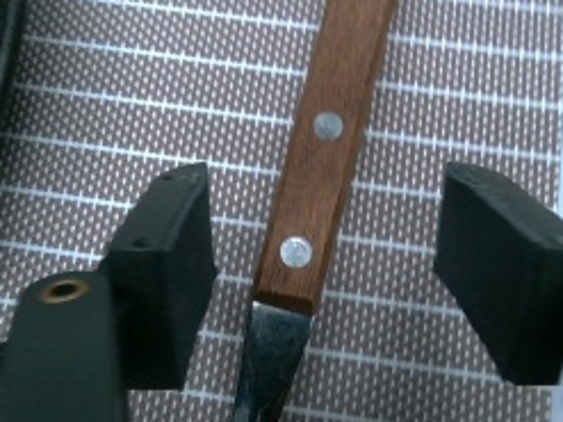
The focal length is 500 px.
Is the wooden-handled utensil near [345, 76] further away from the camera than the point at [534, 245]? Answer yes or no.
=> Yes.
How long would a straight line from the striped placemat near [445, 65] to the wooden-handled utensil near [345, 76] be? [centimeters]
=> 3.1 cm.
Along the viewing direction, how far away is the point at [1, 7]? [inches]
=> 4.0 in.
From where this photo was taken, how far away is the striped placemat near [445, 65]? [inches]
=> 4.7 in.
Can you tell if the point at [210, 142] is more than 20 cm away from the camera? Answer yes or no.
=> No.
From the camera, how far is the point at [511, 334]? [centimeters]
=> 7.4 cm.
